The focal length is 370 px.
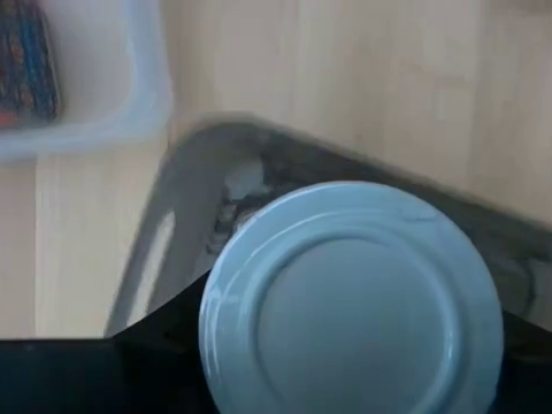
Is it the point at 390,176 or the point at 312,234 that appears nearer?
the point at 312,234

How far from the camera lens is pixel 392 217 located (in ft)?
0.20

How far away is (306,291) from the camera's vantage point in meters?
0.06

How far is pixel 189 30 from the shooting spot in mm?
200

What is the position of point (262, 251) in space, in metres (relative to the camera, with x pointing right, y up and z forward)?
(-0.002, -0.007, 0.061)

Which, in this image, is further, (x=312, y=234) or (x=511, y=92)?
(x=511, y=92)

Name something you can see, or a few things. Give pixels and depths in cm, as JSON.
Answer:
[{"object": "white-topped round jar", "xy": [350, 301], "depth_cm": 5.9}]

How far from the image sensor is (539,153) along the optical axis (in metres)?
0.20

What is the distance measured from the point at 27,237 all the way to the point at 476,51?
26.7 centimetres

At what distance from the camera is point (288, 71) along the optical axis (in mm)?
200

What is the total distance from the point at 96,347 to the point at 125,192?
0.601ft

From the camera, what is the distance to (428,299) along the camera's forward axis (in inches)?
2.26

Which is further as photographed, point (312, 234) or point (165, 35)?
point (165, 35)

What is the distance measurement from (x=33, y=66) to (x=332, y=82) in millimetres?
153

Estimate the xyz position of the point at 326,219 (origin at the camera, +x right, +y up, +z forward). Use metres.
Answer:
(0.008, -0.002, 0.061)

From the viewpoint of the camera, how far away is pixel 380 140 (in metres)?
0.20

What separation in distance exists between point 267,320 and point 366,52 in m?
0.18

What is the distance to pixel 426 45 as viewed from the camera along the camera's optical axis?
198 mm
